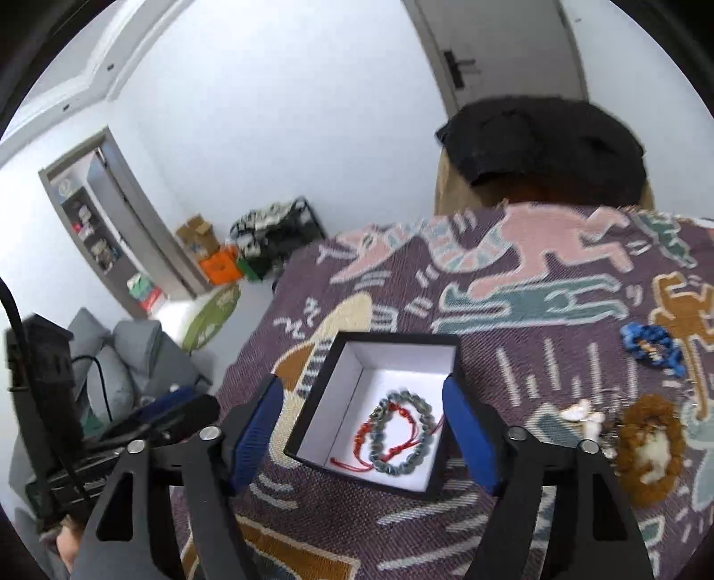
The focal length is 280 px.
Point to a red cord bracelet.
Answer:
[366,431]

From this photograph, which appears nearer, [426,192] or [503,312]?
[503,312]

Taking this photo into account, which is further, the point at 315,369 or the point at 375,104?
the point at 375,104

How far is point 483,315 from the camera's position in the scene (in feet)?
0.868

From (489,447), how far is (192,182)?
2481mm

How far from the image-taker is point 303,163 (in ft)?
5.124

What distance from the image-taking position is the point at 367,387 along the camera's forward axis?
254 millimetres

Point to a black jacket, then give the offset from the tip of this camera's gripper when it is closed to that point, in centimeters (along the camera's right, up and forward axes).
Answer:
[545, 143], offset (36.4, 36.2, 25.3)

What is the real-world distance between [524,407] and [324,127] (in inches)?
66.07

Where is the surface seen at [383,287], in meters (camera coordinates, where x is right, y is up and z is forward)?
(0.029, 0.025, 0.353)

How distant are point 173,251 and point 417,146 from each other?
2.306 m

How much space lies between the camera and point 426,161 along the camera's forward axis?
1404mm

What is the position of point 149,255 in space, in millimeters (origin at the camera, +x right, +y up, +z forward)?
(-2218, 545, 2220)

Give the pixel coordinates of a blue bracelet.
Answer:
(654, 348)

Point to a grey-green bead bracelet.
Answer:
(420,406)

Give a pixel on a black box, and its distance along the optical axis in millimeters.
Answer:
(313,397), 206 millimeters

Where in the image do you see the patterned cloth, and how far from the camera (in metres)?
(513, 357), 0.219 metres

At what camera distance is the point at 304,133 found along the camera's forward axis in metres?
1.406

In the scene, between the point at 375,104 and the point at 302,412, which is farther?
the point at 375,104

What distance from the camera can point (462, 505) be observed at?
150mm

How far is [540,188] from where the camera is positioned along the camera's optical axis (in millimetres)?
434

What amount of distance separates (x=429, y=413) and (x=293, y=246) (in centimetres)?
175.3

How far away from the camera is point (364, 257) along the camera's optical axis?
1.353ft
